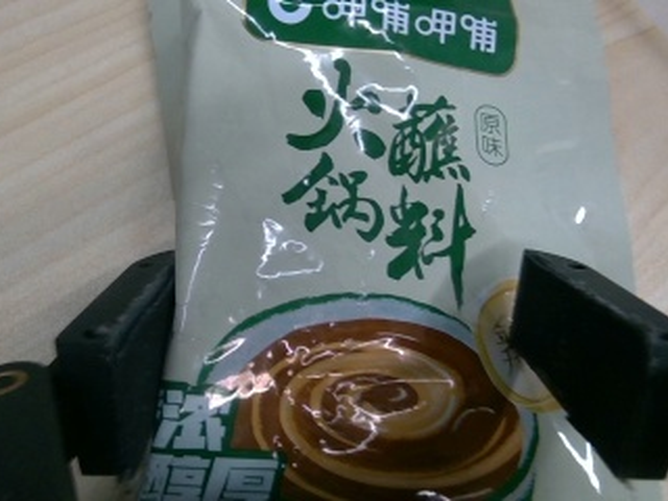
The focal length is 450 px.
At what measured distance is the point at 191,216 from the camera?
0.276ft

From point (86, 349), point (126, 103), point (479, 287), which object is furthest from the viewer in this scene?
point (126, 103)

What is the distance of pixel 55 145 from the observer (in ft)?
0.38

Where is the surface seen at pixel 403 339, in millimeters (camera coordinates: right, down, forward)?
(12, 16, 82)

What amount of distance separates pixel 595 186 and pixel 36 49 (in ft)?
0.50

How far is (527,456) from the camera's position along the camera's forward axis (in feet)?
0.26

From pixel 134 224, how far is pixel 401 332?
0.235ft

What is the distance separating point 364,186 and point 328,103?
1.9 centimetres

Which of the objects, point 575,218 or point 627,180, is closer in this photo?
point 575,218

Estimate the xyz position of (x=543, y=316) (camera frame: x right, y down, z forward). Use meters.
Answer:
(0.037, 0.012, 0.082)

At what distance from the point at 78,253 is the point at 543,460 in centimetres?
10.9

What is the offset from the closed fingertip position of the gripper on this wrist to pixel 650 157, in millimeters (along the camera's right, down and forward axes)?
(83, -33, 15)

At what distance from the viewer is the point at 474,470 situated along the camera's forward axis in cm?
7.7

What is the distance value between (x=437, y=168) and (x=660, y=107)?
85mm

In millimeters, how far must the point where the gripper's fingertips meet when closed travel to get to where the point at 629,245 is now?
73

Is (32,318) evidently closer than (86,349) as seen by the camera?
No

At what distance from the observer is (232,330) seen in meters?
0.08

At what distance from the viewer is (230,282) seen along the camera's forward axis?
0.08 metres

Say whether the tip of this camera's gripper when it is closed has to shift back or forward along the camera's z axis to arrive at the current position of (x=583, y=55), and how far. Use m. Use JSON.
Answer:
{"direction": "forward", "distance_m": 0.018}

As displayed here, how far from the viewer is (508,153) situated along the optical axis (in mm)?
101

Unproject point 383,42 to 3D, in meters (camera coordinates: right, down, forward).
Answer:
(0.011, -0.045, 0.099)

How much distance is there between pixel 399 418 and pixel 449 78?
7.3 cm

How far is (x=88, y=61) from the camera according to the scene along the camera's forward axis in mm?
121

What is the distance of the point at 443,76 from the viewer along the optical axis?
0.333 ft

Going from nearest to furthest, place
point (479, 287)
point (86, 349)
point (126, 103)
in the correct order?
point (86, 349) → point (479, 287) → point (126, 103)

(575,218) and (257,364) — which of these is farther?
(575,218)

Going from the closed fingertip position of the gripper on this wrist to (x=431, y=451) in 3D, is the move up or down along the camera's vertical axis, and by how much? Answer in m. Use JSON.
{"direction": "down", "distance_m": 0.026}
